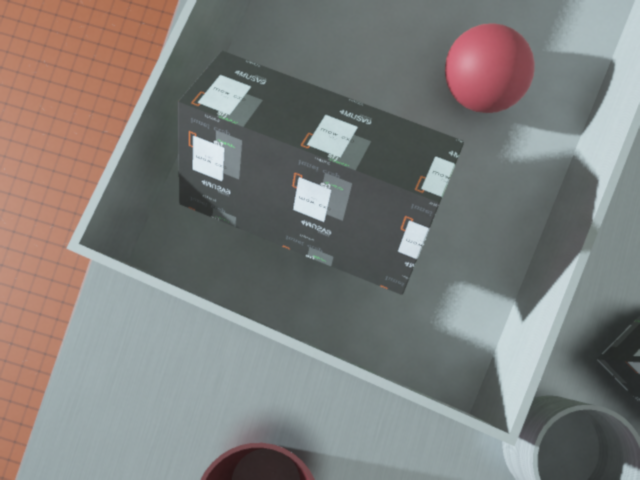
Input: Of the two, the box seen at (311, 169) and the point at (186, 46), which is closest to the camera? Answer in a sentence.
Output: It looks like the box seen at (311, 169) is nearer.
Input: Guess how far the ball seen at (489, 68) is from the lens. Tell me briefly.
Output: Roughly 20.8 inches.
Input: For this image, determine the depth of the point at (530, 143). Tell me briefly.
Output: Estimated at 23.1 inches.
Input: From where the camera is, is the point at (613, 204) the more distant one compared to the point at (226, 317)? (Y/N)
Output: Y
